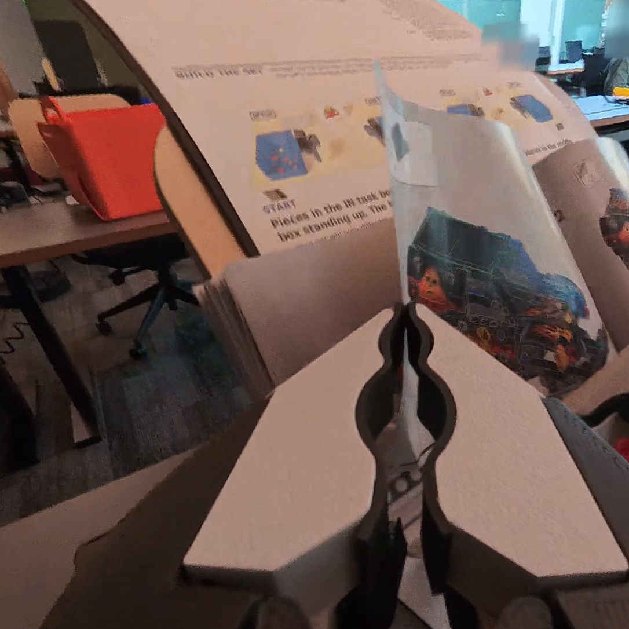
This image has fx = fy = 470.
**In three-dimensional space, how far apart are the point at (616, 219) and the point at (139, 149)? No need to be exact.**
151 cm

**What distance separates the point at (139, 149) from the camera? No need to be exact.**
154 cm

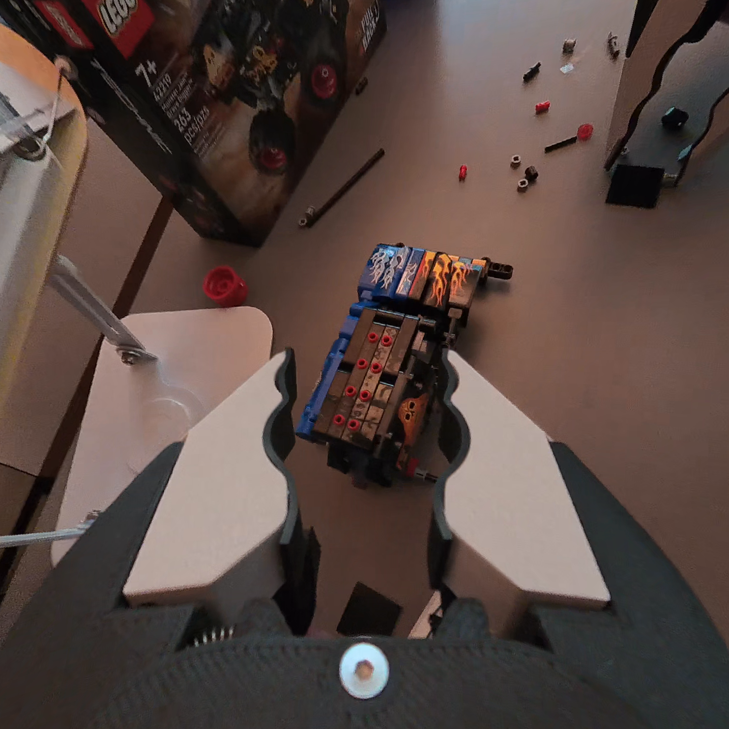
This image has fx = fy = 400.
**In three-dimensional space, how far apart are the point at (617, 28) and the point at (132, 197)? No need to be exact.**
47 cm

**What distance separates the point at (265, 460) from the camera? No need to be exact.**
8 cm

